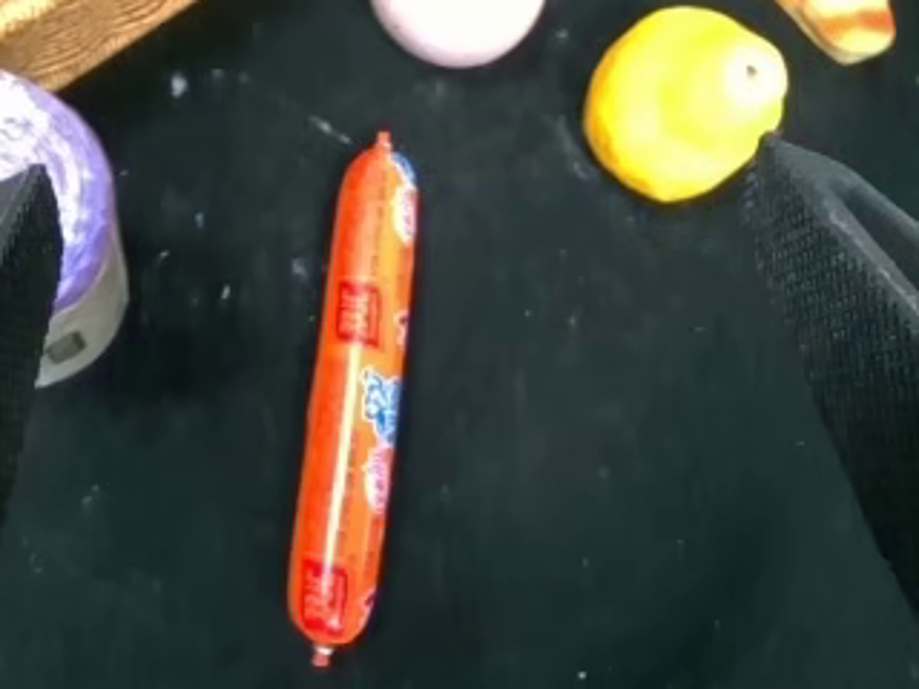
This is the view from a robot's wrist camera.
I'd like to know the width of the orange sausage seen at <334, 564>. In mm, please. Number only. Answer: 28
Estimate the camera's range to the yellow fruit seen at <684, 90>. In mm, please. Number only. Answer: 324
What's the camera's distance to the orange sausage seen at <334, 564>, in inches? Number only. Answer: 11.3
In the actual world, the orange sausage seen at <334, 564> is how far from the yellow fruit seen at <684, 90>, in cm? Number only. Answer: 19.9
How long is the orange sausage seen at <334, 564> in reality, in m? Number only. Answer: 0.176
